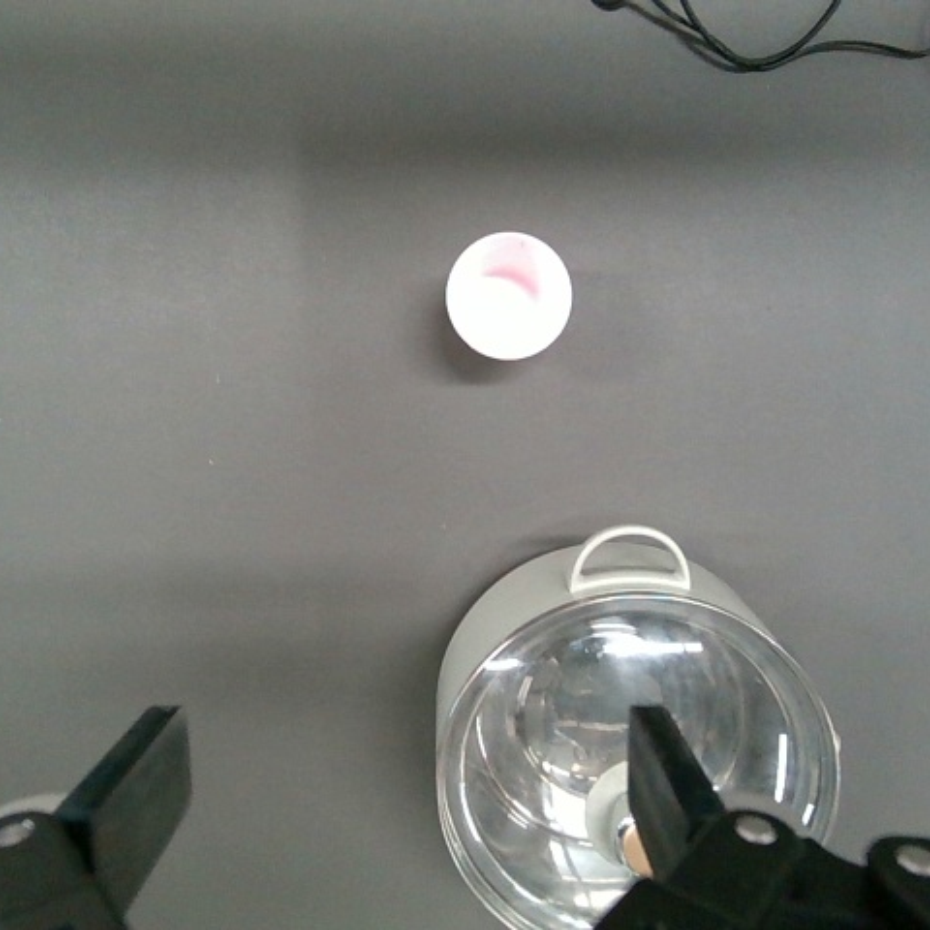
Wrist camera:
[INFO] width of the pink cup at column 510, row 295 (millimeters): 85
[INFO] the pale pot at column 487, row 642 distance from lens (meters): 0.470
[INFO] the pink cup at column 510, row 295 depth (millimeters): 538
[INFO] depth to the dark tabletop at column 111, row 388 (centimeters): 56.0
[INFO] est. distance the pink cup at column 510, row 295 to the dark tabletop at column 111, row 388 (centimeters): 30.4
